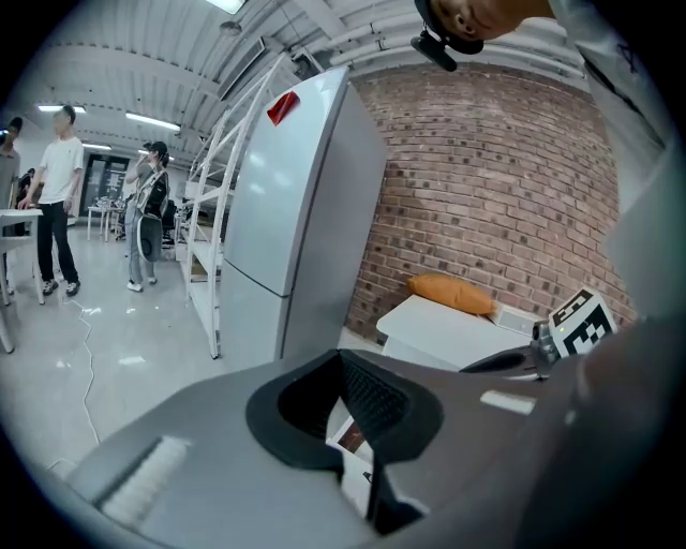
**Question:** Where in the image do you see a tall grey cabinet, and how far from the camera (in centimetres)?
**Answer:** (x=288, y=203), 44 cm

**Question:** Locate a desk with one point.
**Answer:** (x=450, y=328)

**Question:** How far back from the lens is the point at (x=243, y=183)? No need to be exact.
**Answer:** 59 cm

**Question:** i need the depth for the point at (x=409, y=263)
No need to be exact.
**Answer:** 84 cm

